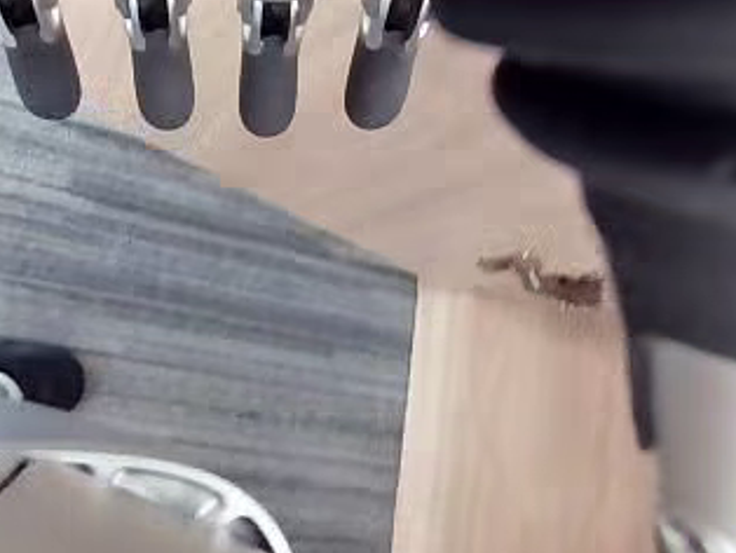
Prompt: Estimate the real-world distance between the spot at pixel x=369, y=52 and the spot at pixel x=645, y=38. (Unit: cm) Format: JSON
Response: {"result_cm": 10.3}

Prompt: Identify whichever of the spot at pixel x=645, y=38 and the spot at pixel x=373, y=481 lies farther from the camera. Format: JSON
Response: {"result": "spot at pixel x=373, y=481"}

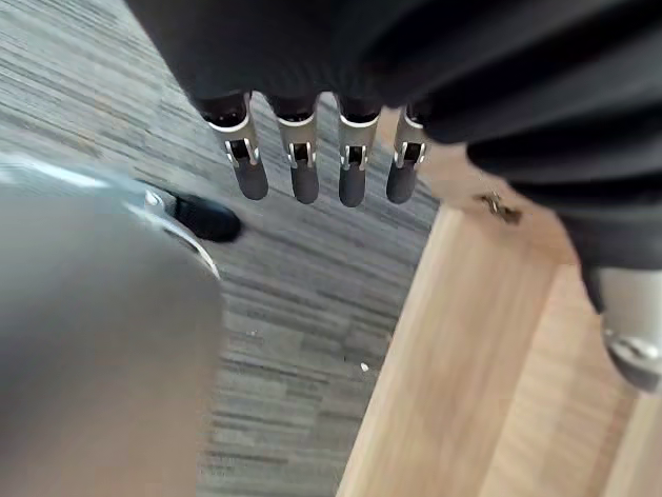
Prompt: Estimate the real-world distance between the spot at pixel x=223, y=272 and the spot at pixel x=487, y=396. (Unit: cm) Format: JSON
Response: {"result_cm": 66.5}

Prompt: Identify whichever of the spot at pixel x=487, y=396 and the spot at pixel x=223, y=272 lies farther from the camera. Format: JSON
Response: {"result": "spot at pixel x=487, y=396"}

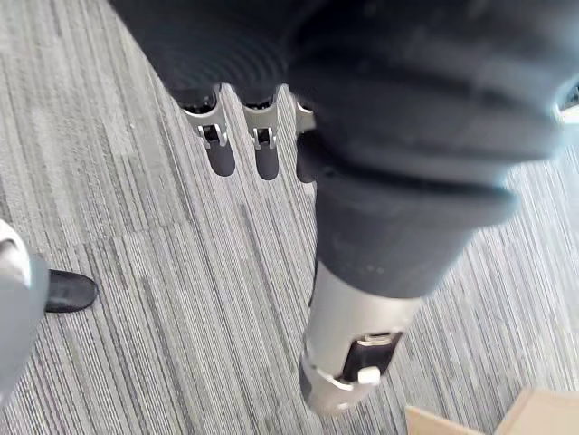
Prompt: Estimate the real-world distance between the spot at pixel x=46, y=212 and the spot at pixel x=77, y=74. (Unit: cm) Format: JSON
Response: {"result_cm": 26.7}

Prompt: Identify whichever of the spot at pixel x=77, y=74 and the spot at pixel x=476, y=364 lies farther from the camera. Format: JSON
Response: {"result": "spot at pixel x=476, y=364"}

